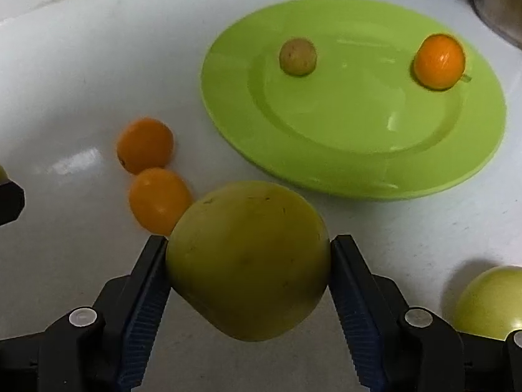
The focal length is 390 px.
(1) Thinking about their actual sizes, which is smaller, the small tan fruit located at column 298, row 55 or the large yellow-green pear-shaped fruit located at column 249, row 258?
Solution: The small tan fruit.
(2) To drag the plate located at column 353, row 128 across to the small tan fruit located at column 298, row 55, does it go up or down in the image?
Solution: Up.
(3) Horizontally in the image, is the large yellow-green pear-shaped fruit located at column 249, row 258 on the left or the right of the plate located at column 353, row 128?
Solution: Left.
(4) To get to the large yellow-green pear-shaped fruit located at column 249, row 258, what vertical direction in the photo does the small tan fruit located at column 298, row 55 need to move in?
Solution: Down.
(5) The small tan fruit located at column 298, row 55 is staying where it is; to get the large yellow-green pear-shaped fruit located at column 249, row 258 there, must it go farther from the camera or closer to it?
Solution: Farther.
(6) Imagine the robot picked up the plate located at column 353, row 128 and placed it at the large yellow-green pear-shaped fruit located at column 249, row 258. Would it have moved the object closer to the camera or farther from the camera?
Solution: Closer.
